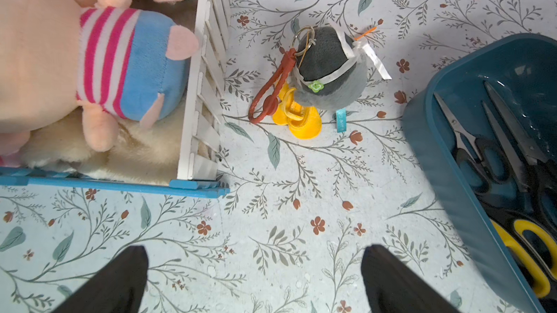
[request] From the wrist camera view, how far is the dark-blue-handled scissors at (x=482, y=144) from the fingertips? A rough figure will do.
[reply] Looks like 12 in.
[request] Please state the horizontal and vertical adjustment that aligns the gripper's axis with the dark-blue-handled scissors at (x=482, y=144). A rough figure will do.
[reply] The gripper should go 10 in right and 2 in down.
